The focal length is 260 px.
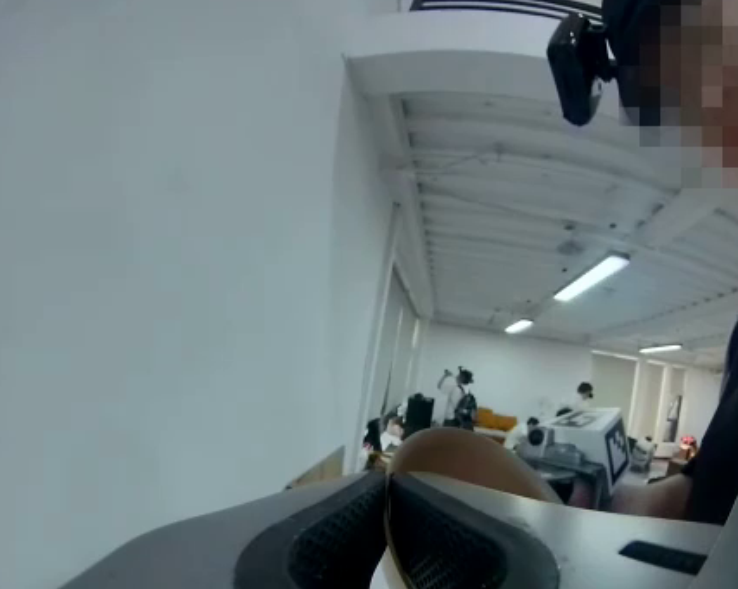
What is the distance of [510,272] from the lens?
2978 millimetres

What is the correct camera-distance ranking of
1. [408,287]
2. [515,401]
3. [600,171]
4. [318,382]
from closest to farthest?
[318,382] < [600,171] < [408,287] < [515,401]

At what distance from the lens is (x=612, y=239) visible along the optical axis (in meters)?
1.606

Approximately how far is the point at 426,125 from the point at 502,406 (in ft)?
16.747

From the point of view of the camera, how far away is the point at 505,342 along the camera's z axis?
16.104 feet

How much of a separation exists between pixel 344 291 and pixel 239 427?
0.770 metres

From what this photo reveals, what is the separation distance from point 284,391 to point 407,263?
226.0cm

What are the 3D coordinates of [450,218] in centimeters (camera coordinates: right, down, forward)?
(71.0, -69.0, 227.3)

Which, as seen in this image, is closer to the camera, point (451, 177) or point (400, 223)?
point (451, 177)

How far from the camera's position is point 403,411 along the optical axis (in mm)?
4122

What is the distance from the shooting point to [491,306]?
4.461 metres

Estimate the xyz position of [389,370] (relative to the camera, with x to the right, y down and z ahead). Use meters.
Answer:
(0.274, 1.003, 3.335)

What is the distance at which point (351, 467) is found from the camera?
1498mm

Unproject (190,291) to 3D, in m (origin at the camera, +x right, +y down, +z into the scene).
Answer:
(-0.358, -0.018, 0.479)

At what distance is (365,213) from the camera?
1399 millimetres

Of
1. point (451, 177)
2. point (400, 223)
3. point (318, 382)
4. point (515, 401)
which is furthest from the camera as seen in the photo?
point (515, 401)

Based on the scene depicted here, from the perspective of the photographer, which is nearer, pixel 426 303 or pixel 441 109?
pixel 441 109

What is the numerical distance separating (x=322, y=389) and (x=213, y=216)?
84.1cm

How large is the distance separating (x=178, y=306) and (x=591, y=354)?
6.631 meters

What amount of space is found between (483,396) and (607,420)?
210.85 inches

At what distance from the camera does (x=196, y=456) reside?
46.4cm

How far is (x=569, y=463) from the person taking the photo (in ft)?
0.540

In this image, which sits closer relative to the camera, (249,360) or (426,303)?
(249,360)
